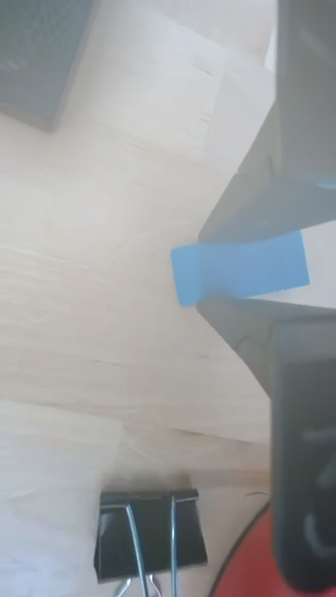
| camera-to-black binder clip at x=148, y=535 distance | 9cm. |
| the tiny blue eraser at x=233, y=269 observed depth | 10cm. |
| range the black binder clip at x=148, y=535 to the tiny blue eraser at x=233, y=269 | 9cm. |
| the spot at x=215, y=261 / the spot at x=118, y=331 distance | 4cm. |
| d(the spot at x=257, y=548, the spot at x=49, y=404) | 9cm. |
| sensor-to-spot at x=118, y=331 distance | 9cm. |
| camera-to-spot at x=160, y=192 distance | 10cm. |
